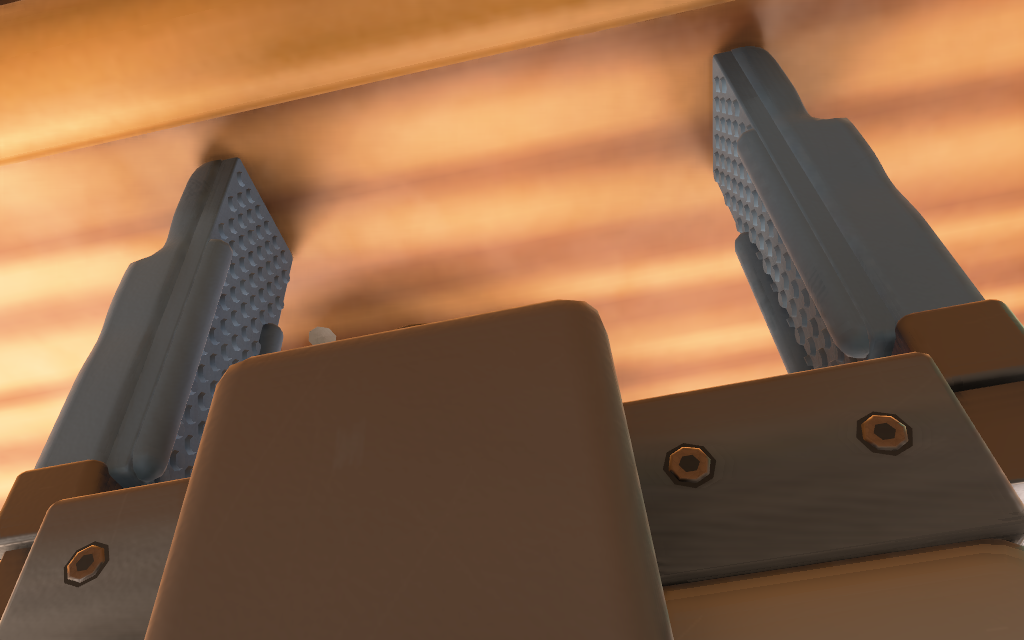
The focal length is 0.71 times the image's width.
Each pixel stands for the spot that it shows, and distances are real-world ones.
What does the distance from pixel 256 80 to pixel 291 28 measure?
0.42 inches

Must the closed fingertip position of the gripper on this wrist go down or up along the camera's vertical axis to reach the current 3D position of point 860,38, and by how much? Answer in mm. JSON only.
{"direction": "up", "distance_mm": 21}

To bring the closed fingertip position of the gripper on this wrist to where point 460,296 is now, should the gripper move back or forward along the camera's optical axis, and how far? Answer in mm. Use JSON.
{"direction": "forward", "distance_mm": 26}

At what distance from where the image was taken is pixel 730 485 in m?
0.07

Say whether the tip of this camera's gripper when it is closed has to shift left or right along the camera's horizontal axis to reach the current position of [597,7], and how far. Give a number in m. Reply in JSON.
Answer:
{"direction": "right", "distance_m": 0.019}

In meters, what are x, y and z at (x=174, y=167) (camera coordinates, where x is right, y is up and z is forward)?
(-0.069, 0.031, 0.150)

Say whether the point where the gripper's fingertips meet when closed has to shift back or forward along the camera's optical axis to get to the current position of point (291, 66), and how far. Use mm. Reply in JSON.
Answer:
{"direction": "back", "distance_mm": 42}

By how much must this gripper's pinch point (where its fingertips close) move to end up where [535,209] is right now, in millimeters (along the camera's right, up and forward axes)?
(11, -8, 9)

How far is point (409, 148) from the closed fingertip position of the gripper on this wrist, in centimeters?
1.6

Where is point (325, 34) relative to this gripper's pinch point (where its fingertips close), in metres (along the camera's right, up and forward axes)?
(-0.022, 0.010, -0.045)

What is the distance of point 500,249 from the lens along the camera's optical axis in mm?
171

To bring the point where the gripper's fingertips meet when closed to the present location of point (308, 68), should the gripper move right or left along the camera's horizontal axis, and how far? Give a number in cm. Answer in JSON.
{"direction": "left", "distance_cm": 2.5}

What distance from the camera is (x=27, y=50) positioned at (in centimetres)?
11.1

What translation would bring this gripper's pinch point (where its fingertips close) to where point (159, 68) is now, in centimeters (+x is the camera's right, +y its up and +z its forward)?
(-4.7, 0.5, -4.3)

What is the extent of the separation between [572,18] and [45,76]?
8.1cm

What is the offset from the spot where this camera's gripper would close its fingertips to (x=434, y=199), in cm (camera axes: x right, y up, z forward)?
(-1.1, -0.7, 0.5)

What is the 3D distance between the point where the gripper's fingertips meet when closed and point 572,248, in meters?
0.03

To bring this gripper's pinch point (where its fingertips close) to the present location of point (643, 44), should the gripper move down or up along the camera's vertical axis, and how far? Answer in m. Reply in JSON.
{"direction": "up", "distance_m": 0.019}

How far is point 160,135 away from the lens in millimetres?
145
